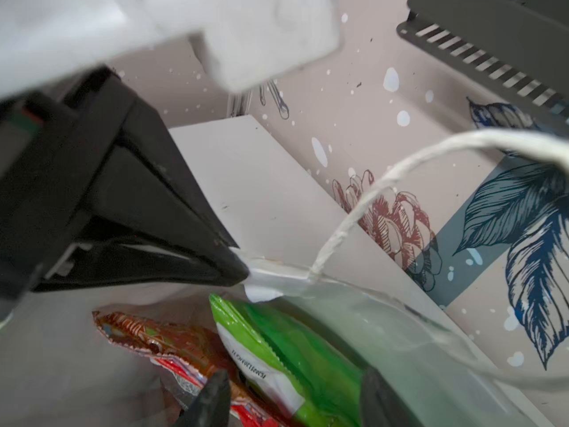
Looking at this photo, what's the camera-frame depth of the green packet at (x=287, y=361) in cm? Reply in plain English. Seen from the camera, the green packet at (x=287, y=361) lies at a depth of 17.0 cm.
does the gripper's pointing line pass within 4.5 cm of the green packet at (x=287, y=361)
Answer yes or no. No.
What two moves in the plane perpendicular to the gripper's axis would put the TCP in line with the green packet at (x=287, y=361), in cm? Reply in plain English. The in-plane displacement from the gripper axis to the green packet at (x=287, y=361) amounts to 0.6 cm to the left and 5.8 cm down.
